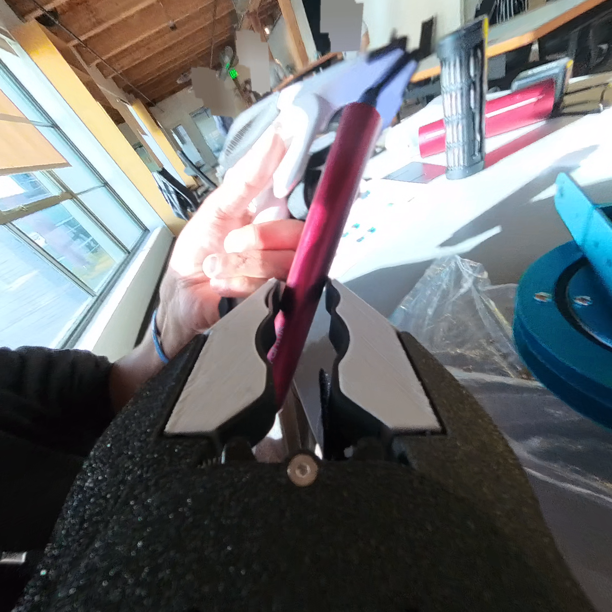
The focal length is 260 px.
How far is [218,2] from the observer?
486.4 centimetres

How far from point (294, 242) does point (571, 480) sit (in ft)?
0.659

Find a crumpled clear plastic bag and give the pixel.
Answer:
(453, 308)

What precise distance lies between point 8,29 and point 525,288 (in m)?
5.638

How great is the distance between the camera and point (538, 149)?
1.263 ft

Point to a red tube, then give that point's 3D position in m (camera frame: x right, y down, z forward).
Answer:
(516, 112), at (0.357, -0.327, 0.435)

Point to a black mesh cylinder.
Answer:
(463, 105)

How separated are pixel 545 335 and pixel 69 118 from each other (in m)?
5.213

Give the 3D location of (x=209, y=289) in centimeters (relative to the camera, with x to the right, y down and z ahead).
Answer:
(-7.0, -1.2, 18.5)

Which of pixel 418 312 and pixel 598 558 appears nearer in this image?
pixel 598 558

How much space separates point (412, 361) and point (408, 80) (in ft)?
0.412

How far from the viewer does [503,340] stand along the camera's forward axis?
0.202 meters

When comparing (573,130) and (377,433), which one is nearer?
(377,433)

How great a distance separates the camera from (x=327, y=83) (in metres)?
0.122

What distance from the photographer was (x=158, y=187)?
4.051 metres

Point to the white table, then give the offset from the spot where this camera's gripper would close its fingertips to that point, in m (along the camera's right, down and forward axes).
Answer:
[414,212], offset (0.170, -0.131, 0.249)

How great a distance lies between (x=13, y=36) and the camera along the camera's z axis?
302.5 centimetres

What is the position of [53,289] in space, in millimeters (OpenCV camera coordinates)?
(-2026, -129, 2057)

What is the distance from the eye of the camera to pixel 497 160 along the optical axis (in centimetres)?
41.0

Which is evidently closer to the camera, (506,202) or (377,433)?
(377,433)

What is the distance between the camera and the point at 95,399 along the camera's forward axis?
0.976 feet
